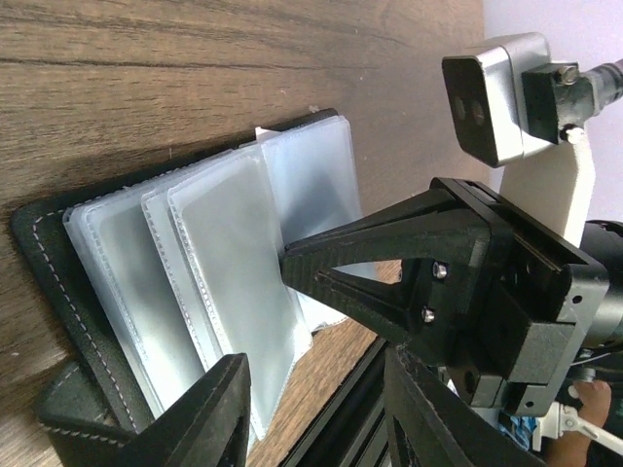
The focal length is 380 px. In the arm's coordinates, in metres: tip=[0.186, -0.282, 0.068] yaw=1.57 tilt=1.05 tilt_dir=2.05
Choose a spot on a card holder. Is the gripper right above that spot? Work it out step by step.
Card holder: pixel (104, 372)
Going straight down, the gripper lands at: (206, 348)
Offset right in the image ≈ -0.023 m
Offset up in the image ≈ -0.003 m
Image right, in the arm's axes = (cos(yaw), sin(yaw)) = (cos(1.57), sin(1.57)) = (0.001, 1.000)
Image up, in the arm's axes = (-sin(yaw), cos(yaw)) = (-1.000, 0.001)
Move = offset right · image right + offset up · image up = -0.023 · (0.001, 1.000) + (-0.003) · (-1.000, 0.001) = (0.003, -0.023) m
Goal = tip + move = (0.186, -0.282) + (0.003, -0.023) = (0.189, -0.305) m
Distance to move = √(0.003² + (-0.023)²) = 0.023 m
Lined up (within 0.02 m)? 0.023 ≥ 0.02, so no
